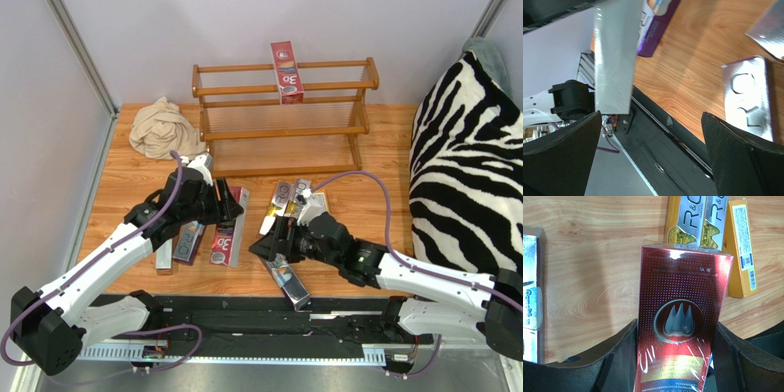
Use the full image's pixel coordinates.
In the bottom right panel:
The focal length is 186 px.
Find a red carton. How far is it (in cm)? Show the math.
Location: (683, 290)
Opposite edges: (637, 321), (716, 325)
Size in pixels = √((716 - 637)² + (325 - 321)²) = 79 px
True size ≈ 5.2 cm
Depth = focal length · true size / size in pixels = 186 · 5.2 / 79 = 12.2 cm
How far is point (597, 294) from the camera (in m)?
0.271
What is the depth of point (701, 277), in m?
0.110
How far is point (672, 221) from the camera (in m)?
0.290
